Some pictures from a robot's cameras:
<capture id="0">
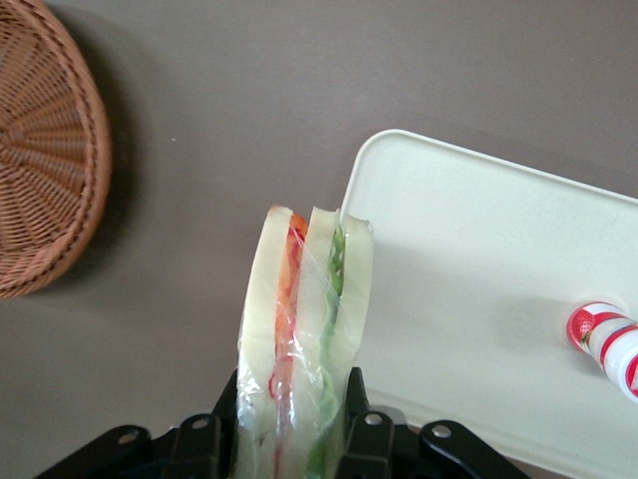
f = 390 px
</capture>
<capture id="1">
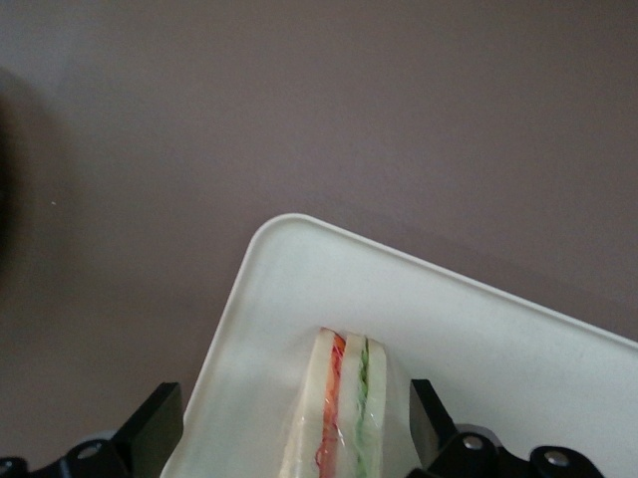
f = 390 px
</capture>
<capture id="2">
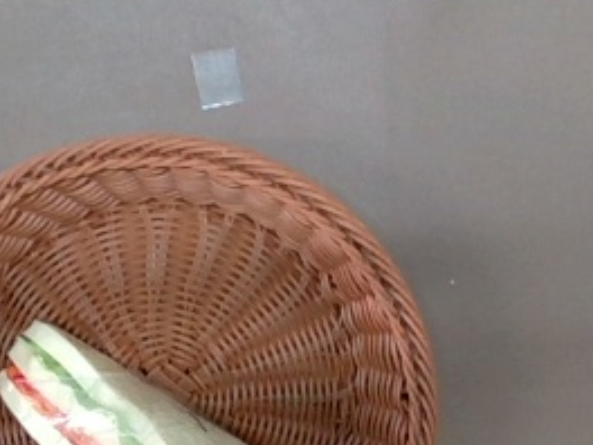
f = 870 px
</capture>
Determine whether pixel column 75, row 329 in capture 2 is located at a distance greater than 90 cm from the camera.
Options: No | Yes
No
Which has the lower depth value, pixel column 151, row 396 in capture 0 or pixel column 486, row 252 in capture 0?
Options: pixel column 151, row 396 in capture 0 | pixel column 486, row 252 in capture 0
pixel column 486, row 252 in capture 0
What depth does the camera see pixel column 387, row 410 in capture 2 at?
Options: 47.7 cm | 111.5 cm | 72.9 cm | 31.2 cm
47.7 cm
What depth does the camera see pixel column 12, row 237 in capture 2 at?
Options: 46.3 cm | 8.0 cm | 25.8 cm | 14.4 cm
46.3 cm
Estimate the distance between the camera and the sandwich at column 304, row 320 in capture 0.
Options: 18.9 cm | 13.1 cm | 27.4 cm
13.1 cm
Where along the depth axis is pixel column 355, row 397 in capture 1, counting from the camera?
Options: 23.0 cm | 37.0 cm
23.0 cm
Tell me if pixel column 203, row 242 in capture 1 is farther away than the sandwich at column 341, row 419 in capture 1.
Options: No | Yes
Yes
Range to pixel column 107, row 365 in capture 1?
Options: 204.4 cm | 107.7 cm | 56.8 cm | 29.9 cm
29.9 cm
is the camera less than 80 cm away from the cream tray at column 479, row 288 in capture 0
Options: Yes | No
Yes
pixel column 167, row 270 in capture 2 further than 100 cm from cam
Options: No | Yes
No
